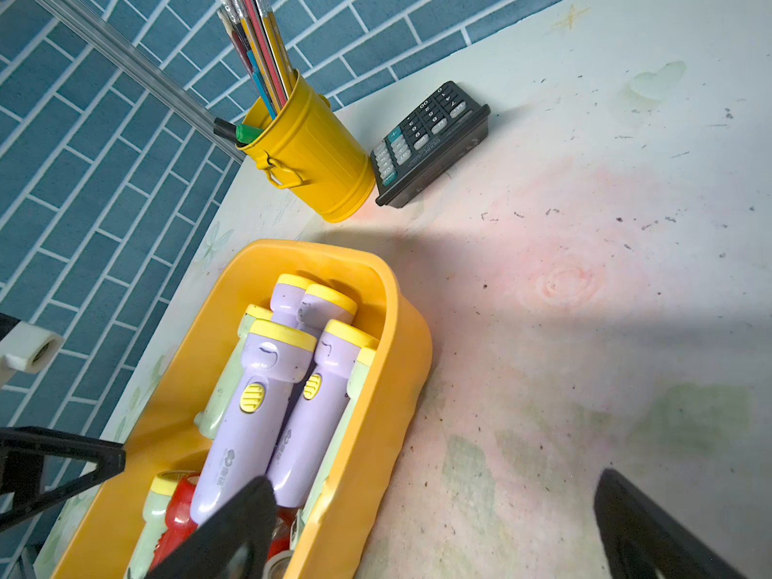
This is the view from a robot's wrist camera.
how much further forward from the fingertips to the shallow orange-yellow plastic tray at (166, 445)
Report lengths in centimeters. 13.3 centimeters.
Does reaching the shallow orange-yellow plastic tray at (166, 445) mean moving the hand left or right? Left.
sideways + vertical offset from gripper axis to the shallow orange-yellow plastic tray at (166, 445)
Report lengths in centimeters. 22.5 centimeters to the left and 14.0 centimeters down.
